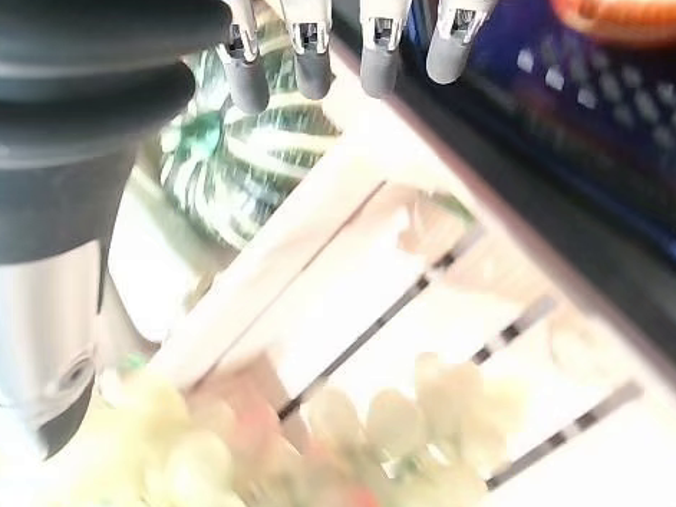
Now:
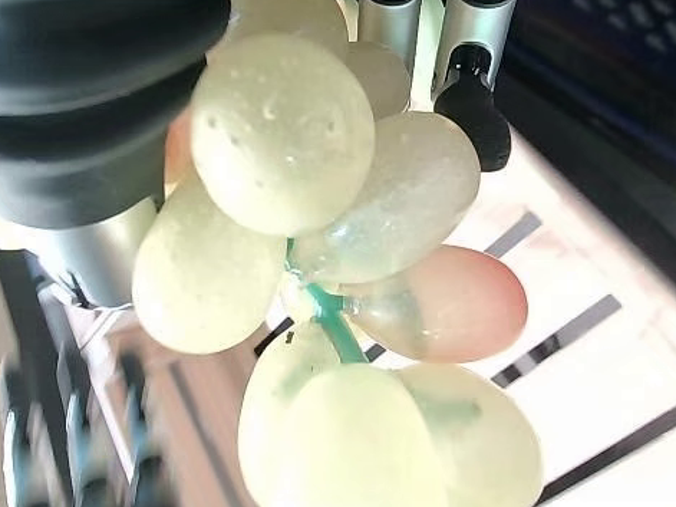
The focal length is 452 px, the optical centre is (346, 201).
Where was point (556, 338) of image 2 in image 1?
[579, 430]
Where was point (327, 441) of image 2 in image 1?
out of view
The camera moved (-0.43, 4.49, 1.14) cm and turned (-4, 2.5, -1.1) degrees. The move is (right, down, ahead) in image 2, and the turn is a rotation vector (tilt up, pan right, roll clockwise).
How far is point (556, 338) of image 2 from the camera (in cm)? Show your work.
Match in image 1: (579, 430)
Lens distortion: small
With the camera's turn undone = (579, 430) rotated by (4, -2.5, 1.1) degrees = (544, 391)
Disparity in y = 391 − 338 = 53 px
Pixels from centre = 391 − 201 = 190 px
Depth = (focal length × move down − pixels from centre × move ahead) ÷ disparity = (452 × 4.49 − 190 × 1.14) ÷ 53 = (2029.48 − 216.6) ÷ 53 = 1812.88 ÷ 53 = 34.2 cm
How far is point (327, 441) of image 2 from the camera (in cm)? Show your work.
Match in image 1: out of view, so can't triangulate
Estimated depth ≈ 7.2 cm
